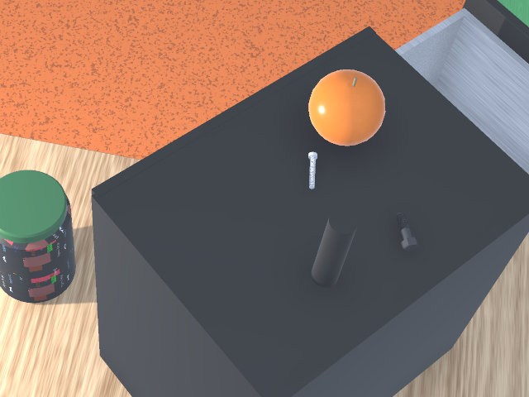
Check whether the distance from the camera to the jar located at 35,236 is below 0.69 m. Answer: No
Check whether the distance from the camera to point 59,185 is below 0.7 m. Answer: No
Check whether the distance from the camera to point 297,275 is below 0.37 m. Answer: No
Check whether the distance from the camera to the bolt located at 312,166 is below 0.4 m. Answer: No
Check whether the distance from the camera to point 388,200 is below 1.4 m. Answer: Yes
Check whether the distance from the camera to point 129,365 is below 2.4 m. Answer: Yes
